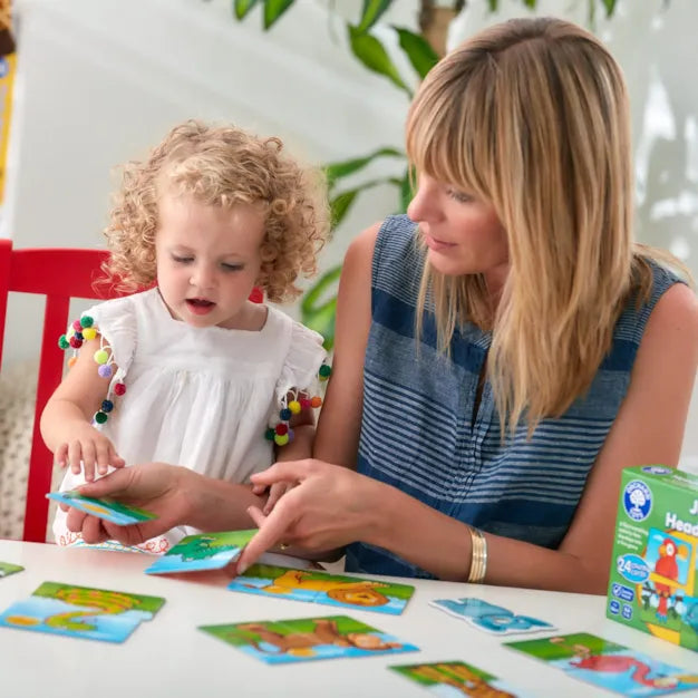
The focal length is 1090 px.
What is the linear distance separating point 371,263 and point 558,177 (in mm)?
367

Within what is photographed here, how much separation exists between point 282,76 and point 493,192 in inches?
74.8

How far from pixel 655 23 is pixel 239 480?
2.38m

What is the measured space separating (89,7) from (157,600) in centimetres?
225

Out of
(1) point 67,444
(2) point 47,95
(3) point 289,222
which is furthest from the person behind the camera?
(2) point 47,95

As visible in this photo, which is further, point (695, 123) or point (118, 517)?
point (695, 123)

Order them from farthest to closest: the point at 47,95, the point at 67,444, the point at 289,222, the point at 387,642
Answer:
the point at 47,95
the point at 289,222
the point at 67,444
the point at 387,642

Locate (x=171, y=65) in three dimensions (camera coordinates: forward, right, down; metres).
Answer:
(3.00, -0.49, -0.78)

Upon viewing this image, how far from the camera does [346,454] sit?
5.26 ft

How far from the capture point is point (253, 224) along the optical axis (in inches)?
59.3

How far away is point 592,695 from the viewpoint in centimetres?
95

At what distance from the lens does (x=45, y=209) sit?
117 inches

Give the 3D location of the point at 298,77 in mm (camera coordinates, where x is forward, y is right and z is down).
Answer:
(3098, -144, -769)

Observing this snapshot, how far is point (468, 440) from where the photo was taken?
58.5 inches

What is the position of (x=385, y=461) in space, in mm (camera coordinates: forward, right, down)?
(1535, 51, 157)

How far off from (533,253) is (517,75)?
217 millimetres

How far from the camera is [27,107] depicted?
2908 mm

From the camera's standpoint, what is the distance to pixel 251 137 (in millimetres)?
1611

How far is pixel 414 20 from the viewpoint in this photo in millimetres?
3145

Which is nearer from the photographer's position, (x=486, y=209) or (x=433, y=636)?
(x=433, y=636)

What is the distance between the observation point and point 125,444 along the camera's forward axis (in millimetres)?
1544

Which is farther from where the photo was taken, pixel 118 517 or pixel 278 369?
pixel 278 369

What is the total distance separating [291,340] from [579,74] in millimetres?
580
